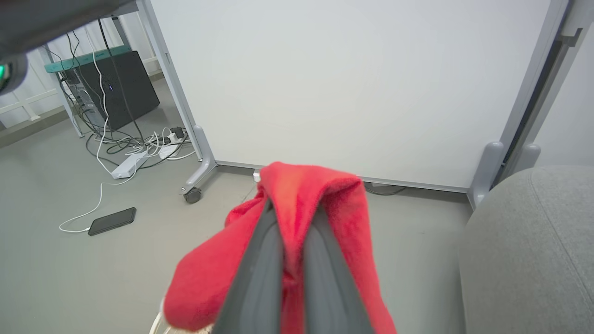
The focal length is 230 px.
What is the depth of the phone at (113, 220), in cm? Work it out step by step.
Physical size ≈ 17.2 cm
Endpoints: (89, 228), (135, 214)
Size in pixels = sqrt((135 - 89)^2 + (228 - 214)^2) = 48 px
Distance from the camera = focal length * physical size / size in pixels = 230 * 17.2 / 48 = 82.4 cm
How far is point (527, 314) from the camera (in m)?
0.225
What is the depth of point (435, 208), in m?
0.707
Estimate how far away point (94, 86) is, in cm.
140.3
